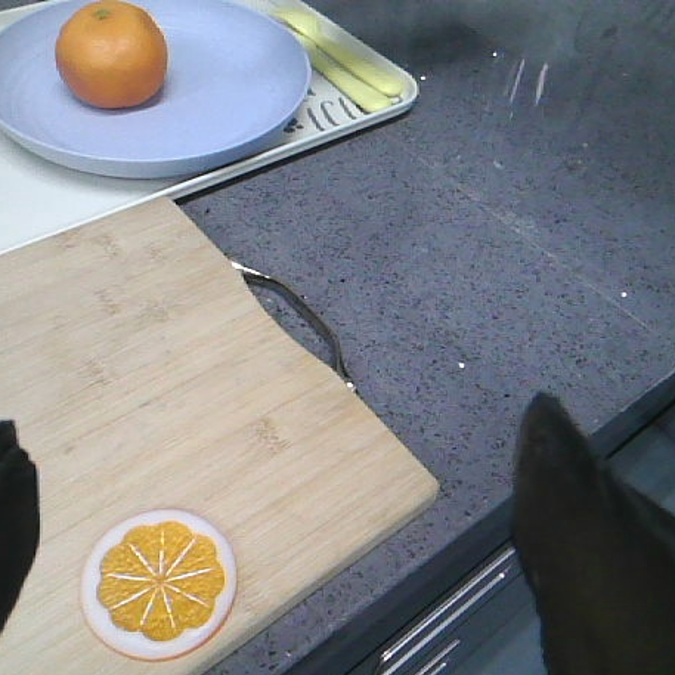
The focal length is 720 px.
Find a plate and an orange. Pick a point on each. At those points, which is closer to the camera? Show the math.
Plate: at (238, 77), depth ≈ 55.0 cm
Orange: at (110, 45), depth ≈ 46.4 cm
Compare the depths: 46.4 < 55.0
Closer to the camera: orange
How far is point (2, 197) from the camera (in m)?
0.444
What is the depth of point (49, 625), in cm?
26.7
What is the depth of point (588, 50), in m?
0.622
